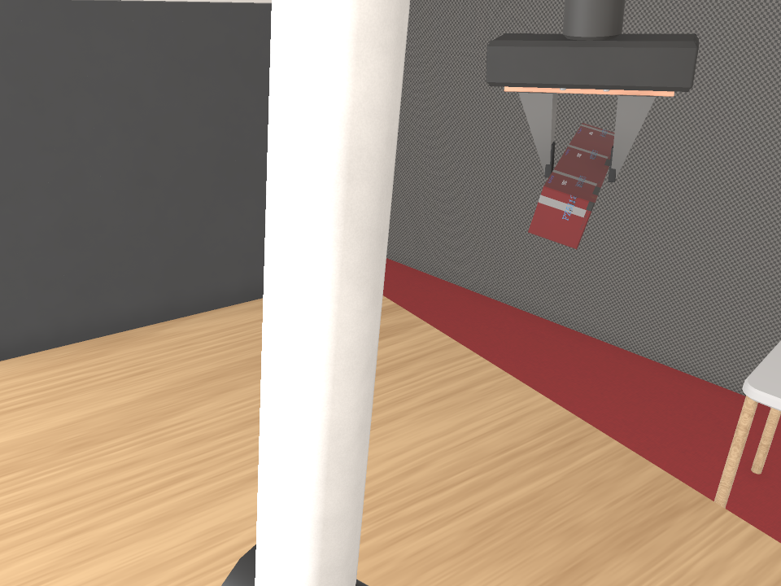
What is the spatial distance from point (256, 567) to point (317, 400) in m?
0.118

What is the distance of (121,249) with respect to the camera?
82.7cm

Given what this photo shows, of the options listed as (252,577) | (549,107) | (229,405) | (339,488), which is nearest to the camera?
(339,488)

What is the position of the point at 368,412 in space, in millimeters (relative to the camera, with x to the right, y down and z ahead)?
(-10, 56, 324)

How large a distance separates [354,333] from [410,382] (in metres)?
0.497

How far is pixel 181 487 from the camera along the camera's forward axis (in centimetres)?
61.2

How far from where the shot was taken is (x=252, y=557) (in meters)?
0.381

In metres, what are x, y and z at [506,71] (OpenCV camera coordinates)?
(0.095, -0.181, 0.565)

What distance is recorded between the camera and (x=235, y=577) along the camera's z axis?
1.224 ft

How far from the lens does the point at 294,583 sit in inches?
13.33

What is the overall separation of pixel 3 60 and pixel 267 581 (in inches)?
23.67

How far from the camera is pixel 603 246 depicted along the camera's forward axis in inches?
103.86

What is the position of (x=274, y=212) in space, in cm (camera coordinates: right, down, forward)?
(-4.8, -3.3, 28.5)

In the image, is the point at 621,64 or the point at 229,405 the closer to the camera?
the point at 621,64

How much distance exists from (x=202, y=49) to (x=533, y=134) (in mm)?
422

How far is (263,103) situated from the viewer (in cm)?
86.7

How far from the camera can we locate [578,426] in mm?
723

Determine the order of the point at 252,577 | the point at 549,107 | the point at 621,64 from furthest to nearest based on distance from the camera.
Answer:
the point at 549,107, the point at 621,64, the point at 252,577

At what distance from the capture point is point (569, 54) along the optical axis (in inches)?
21.30

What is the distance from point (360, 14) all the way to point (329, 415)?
16.6 cm

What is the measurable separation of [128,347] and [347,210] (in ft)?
2.094

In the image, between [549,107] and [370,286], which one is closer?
[370,286]
